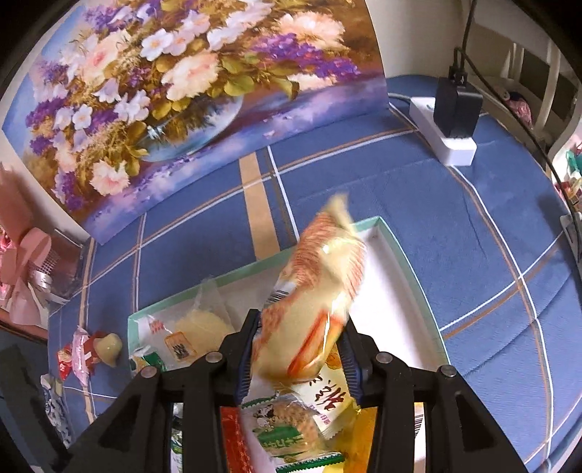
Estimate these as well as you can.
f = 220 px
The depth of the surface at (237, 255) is 22.8 cm.
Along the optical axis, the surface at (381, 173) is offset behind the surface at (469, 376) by 9.7 cm.
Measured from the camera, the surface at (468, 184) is 18.5 cm away.
